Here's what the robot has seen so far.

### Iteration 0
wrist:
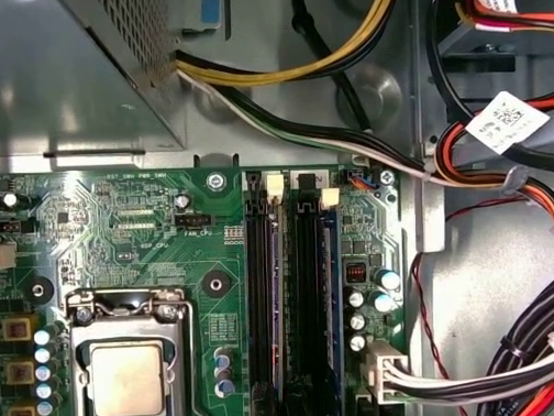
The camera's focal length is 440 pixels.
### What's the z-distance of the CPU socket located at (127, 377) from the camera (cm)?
17.3


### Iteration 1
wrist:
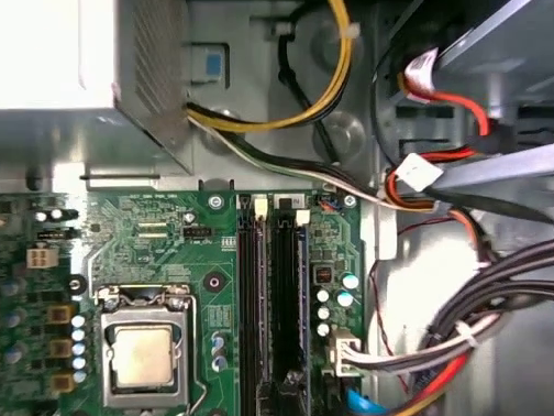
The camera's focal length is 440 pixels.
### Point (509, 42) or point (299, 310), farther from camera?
point (299, 310)

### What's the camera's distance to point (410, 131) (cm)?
25.1

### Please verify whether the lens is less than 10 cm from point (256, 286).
No


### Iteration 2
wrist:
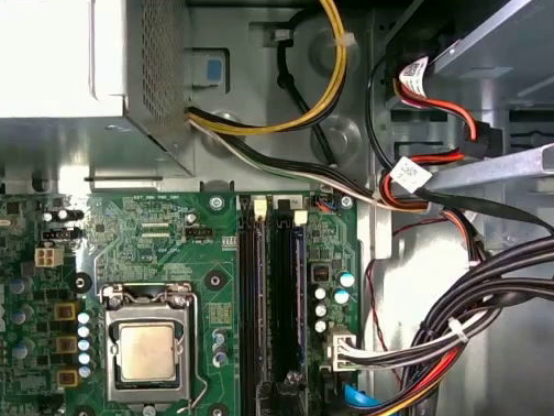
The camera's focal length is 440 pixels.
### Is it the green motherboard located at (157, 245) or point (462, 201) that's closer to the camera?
point (462, 201)

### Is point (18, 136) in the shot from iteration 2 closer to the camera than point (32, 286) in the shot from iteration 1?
Yes

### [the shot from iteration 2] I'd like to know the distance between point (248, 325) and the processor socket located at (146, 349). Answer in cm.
5.7


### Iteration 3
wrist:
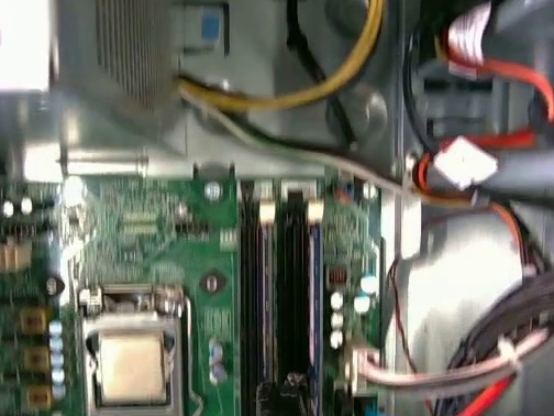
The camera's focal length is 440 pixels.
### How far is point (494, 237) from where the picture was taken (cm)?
23.0

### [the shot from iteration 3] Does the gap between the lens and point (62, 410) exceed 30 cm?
No

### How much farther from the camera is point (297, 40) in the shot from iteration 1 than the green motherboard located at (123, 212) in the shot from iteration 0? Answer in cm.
7.2

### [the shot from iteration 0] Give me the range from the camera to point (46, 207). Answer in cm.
17.8

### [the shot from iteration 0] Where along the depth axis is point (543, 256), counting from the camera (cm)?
21.3

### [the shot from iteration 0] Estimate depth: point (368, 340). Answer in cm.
17.8

